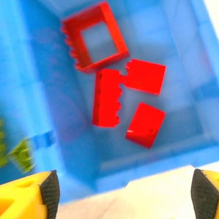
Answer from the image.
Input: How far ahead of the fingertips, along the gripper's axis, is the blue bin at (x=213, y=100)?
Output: 0.108 m
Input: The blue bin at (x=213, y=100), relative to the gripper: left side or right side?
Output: Right
